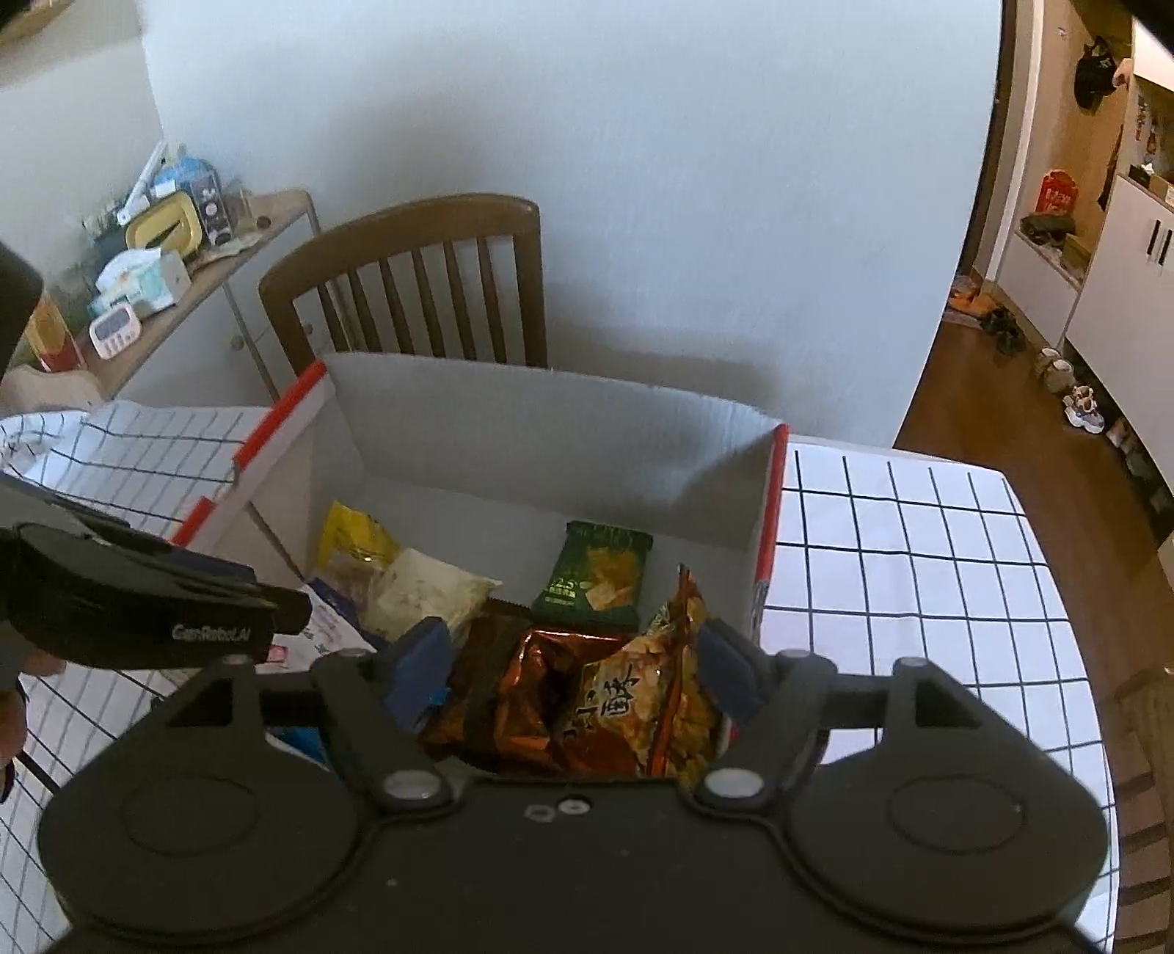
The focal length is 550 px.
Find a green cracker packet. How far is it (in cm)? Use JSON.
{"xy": [596, 577], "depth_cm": 28.0}
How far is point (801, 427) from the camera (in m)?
1.190
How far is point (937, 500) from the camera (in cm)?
33.7
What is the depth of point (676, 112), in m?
0.714
